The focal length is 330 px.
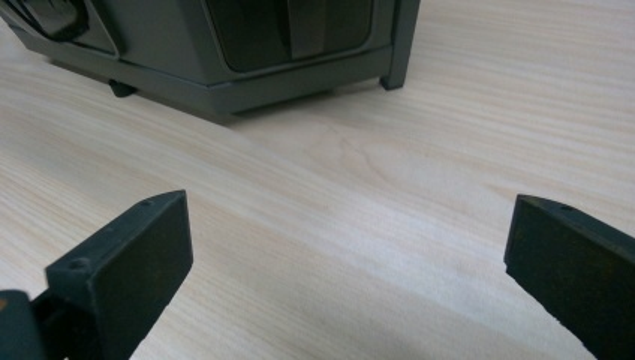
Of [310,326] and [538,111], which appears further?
[538,111]

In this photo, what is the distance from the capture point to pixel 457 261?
141mm

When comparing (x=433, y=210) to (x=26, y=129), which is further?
(x=26, y=129)

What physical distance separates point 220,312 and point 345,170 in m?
0.09

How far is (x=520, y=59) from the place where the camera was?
0.22 meters

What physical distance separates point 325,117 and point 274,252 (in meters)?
0.09

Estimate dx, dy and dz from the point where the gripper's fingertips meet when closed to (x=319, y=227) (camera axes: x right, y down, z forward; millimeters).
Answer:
(-8, 16, 44)

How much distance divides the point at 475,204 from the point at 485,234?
0.02 m

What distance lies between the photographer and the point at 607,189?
158 mm

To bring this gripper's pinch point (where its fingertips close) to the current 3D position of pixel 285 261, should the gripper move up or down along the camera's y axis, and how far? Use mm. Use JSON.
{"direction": "down", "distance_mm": 30}

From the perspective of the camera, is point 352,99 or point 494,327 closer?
point 494,327

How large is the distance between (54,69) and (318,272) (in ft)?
0.91

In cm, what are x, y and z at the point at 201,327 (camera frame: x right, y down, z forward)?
(-4.6, 5.9, 12.9)

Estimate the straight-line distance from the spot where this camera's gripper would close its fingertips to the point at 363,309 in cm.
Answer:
5.1

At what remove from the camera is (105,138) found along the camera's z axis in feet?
0.68

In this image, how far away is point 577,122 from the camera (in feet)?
0.61

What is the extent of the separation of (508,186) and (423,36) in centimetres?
14.8

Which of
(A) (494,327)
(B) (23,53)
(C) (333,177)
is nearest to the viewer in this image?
(A) (494,327)

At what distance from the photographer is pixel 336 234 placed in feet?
0.50

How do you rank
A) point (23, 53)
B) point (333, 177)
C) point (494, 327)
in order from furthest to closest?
point (23, 53) > point (333, 177) > point (494, 327)

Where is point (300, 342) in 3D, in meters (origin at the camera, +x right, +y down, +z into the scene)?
(-0.006, 0.063, 0.125)

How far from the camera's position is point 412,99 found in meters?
0.21

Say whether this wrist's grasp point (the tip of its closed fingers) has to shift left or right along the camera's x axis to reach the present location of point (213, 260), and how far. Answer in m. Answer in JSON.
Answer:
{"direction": "left", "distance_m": 0.056}

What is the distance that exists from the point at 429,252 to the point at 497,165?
66 mm

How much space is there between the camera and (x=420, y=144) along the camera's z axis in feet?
0.60

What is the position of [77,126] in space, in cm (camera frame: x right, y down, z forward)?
(-15.9, -3.5, 21.5)

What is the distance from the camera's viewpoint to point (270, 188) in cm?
17.1
